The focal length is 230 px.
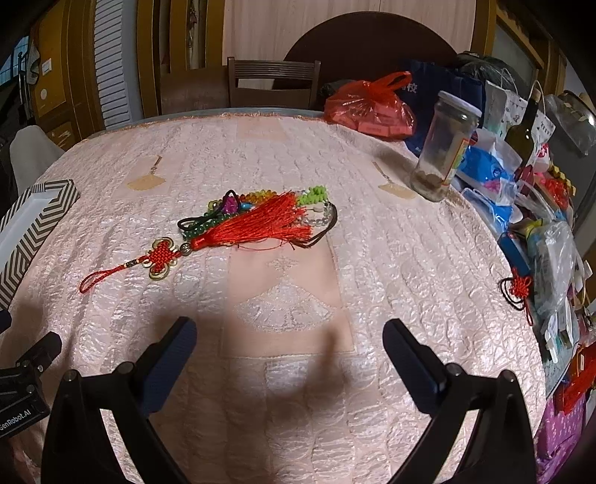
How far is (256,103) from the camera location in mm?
787

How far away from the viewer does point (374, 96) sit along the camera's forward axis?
1.325 feet

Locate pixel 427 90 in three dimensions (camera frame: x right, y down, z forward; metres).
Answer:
(0.359, -0.421, 0.386)

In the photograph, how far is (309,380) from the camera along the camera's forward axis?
0.14m

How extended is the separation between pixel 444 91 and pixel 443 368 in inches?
23.42

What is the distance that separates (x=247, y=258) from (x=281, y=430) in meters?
0.14

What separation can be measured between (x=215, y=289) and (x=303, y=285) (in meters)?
0.07

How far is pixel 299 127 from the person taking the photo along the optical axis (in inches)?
17.59

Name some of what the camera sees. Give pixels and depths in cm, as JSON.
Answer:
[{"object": "tablecloth", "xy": [373, 261], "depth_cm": 21.4}]

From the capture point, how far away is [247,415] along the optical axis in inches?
4.73

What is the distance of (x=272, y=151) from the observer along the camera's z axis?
1.159 feet

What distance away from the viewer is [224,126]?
427 mm

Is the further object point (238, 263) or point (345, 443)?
point (238, 263)

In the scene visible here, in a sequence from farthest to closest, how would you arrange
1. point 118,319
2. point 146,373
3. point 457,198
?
point 457,198 → point 118,319 → point 146,373

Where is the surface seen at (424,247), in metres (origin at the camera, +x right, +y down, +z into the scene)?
(0.163, -0.009, 0.237)

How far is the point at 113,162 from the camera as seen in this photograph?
32.4 cm

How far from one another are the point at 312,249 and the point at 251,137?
294mm

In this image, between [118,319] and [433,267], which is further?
[433,267]
